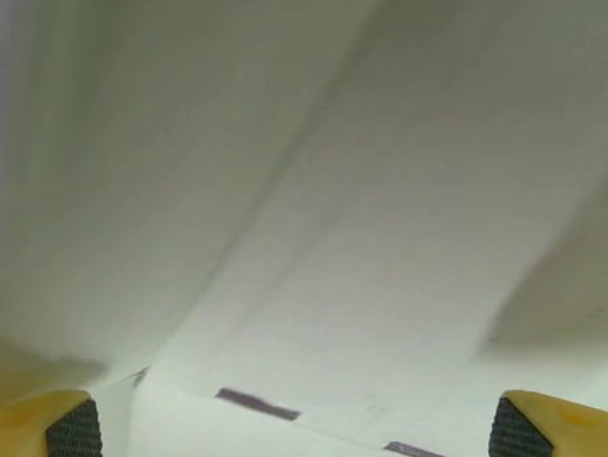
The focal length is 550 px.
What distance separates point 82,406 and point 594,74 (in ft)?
0.348

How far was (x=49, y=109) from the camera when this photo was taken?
212mm

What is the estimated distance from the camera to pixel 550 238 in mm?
117

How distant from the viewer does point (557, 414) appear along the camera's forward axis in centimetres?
8.1

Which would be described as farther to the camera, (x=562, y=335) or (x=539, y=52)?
(x=562, y=335)

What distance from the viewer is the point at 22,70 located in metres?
0.206

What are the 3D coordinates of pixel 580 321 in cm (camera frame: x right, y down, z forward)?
(6.3, 2.1, 12.5)

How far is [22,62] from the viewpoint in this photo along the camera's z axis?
20.3cm

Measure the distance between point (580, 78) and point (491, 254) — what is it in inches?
1.61

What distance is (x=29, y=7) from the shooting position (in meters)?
0.182

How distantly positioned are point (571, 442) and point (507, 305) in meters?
0.057

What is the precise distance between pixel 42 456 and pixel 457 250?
0.089m

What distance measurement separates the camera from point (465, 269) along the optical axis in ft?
0.409

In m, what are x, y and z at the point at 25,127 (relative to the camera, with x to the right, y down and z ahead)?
(-0.120, -0.044, 0.229)

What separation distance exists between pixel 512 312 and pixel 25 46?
7.40 inches

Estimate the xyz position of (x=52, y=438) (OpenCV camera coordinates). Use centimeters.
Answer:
(-3.6, 3.0, 7.7)

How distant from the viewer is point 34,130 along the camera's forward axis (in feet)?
0.747

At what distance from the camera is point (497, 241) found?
0.394 ft

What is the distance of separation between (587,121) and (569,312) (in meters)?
0.045
